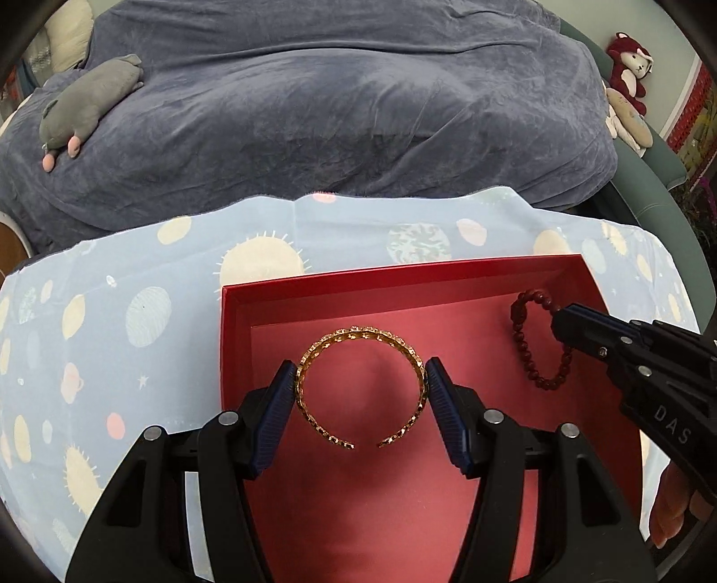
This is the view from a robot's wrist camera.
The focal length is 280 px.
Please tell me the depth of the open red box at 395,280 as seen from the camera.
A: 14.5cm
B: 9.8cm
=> A
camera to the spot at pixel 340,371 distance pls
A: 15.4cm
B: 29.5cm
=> A
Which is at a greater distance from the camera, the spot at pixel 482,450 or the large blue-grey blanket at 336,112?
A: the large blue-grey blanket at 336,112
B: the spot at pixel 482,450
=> A
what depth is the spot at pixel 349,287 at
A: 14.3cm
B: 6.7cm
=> A
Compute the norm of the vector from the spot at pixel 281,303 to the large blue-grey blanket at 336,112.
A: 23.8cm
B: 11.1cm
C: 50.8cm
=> C
